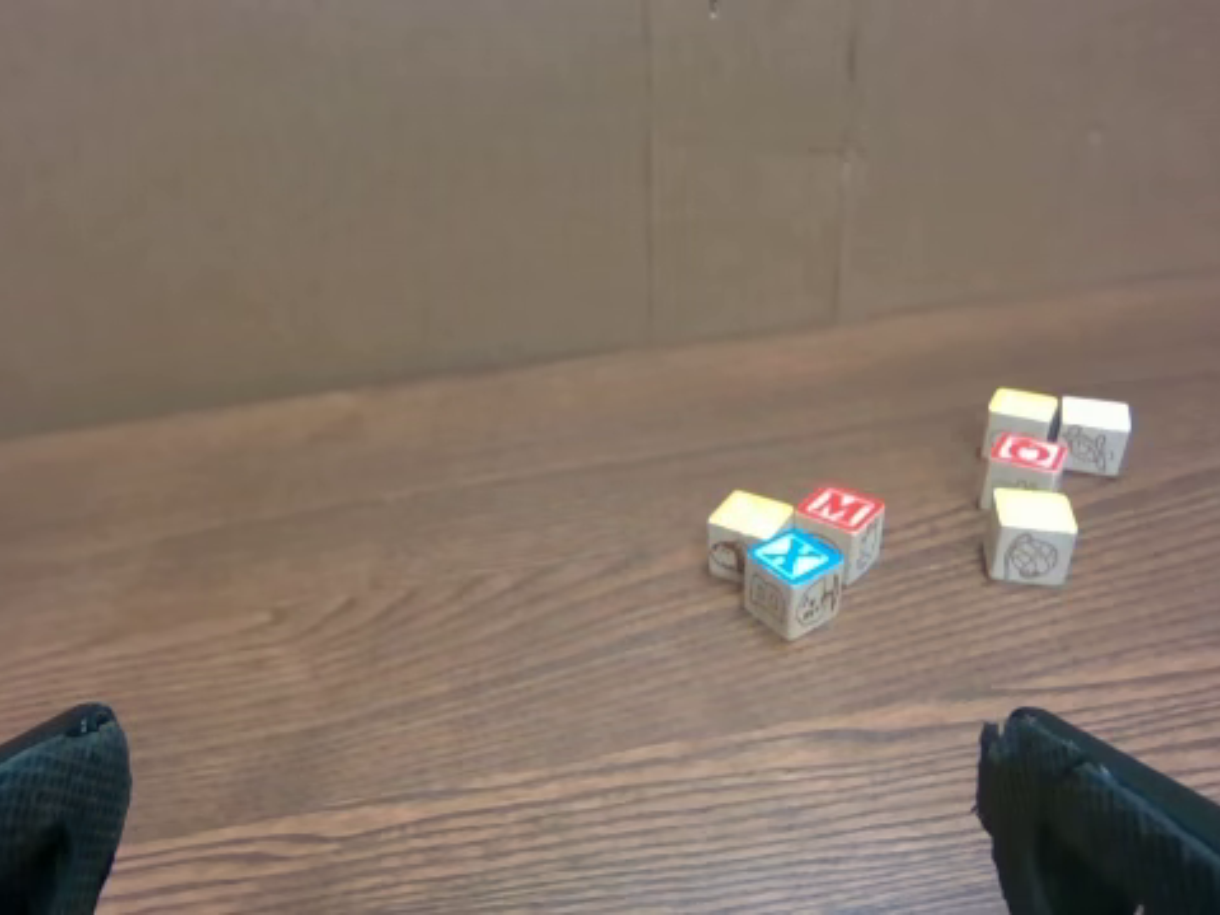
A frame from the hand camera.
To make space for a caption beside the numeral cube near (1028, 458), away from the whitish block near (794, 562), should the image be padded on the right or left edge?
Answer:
right
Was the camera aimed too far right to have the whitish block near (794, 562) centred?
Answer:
no
